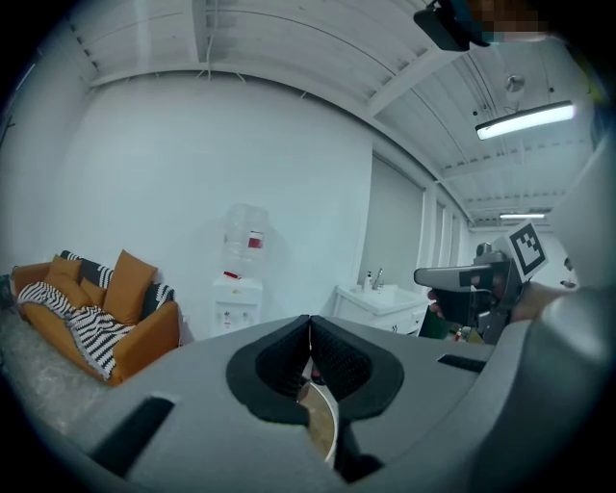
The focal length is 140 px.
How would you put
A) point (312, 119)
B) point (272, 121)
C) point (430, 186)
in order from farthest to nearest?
point (430, 186) → point (312, 119) → point (272, 121)

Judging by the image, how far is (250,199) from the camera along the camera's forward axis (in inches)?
41.92

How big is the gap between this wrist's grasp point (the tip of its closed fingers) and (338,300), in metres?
1.34

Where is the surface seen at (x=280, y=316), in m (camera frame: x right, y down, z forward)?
(-0.247, 0.630, 1.179)

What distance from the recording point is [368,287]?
1440 mm

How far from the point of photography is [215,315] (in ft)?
2.36

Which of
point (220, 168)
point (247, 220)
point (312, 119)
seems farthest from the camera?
point (312, 119)

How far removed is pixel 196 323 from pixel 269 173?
1.37 m

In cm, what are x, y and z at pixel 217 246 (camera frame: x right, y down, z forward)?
(-68.9, 2.0, 98.4)

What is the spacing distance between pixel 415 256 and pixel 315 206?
82.84 inches

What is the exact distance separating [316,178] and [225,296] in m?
1.17

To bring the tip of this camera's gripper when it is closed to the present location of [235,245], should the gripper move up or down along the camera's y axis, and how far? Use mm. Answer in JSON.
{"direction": "up", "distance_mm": 49}

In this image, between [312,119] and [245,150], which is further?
[312,119]

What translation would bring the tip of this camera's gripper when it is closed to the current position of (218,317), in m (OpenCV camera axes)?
(-0.549, 0.383, 0.620)

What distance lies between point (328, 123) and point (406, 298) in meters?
2.12

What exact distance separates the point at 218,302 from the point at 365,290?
1333 millimetres

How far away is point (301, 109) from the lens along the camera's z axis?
1.18 m

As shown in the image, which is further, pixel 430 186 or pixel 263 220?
pixel 430 186

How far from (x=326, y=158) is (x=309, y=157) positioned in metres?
0.18

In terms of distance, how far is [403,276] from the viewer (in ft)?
6.79

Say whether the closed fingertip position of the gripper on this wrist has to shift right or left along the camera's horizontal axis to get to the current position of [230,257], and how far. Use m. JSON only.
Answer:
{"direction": "left", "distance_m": 0.474}

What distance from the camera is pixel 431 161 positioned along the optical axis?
6.111 feet

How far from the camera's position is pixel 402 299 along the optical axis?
1416mm

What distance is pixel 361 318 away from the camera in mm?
1043

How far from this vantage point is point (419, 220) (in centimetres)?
223.6

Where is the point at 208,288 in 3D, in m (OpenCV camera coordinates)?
(-0.771, 0.339, 0.960)

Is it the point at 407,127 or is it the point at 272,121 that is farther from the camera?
the point at 407,127
